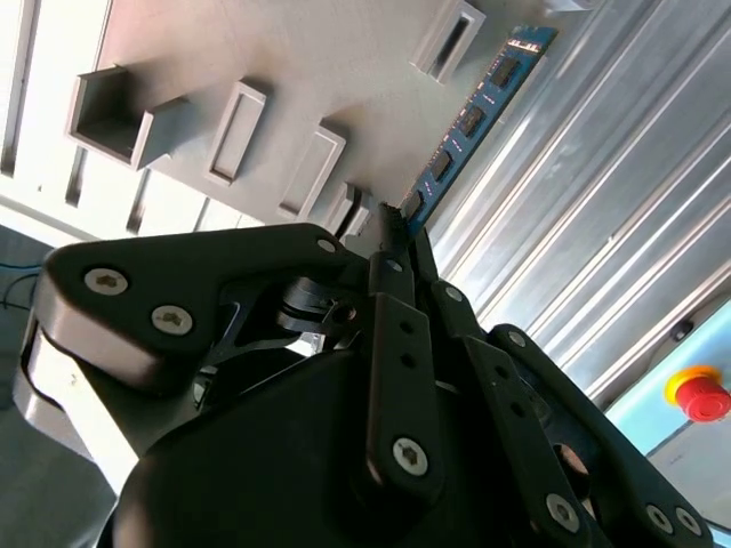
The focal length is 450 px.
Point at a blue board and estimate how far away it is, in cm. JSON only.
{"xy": [521, 51], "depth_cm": 14.1}
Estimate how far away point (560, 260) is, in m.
0.299
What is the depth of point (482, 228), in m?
0.288
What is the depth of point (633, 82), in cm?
24.4
